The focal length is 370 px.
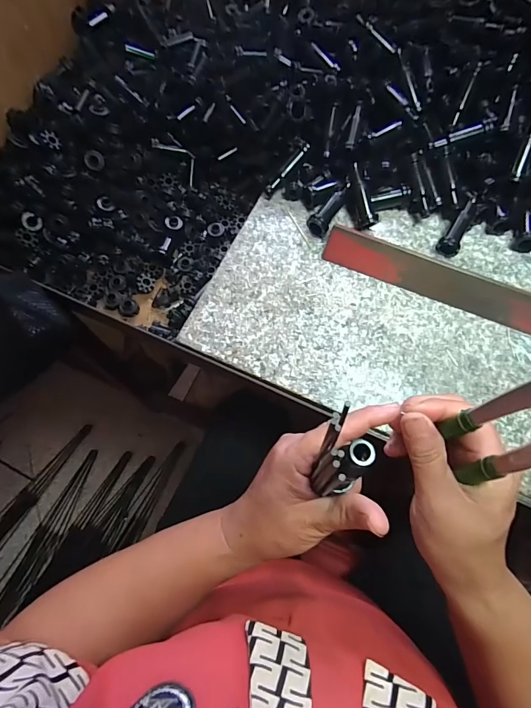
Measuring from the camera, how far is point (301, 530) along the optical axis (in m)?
0.232

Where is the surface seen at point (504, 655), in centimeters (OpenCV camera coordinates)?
(14.9, 18.8, 22.3)

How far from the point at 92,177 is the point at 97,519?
3.153ft

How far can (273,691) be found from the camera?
191 millimetres

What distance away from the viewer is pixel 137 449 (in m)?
1.105

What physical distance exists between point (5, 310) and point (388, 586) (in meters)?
0.517

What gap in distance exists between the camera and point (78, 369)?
110.4 cm

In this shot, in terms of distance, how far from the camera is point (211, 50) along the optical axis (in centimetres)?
43.2

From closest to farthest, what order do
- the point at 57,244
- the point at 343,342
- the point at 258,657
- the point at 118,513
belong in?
1. the point at 258,657
2. the point at 343,342
3. the point at 57,244
4. the point at 118,513

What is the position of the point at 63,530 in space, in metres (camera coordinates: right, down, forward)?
(-0.557, 0.491, 1.045)

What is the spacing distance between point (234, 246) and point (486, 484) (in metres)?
0.323

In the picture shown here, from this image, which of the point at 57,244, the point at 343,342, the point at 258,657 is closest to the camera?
the point at 258,657

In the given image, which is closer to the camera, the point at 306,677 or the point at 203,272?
the point at 306,677

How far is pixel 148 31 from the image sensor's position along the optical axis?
0.426m

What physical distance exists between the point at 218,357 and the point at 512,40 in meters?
0.475

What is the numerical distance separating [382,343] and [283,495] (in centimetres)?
20.0

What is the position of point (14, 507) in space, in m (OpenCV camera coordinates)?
(-0.712, 0.439, 1.081)

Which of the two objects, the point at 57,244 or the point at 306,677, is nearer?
the point at 306,677

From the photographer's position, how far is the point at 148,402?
107.5 centimetres

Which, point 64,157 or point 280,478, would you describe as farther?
point 64,157

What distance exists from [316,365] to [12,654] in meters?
0.293

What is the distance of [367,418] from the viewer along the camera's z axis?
0.783 feet

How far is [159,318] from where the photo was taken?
0.406 meters
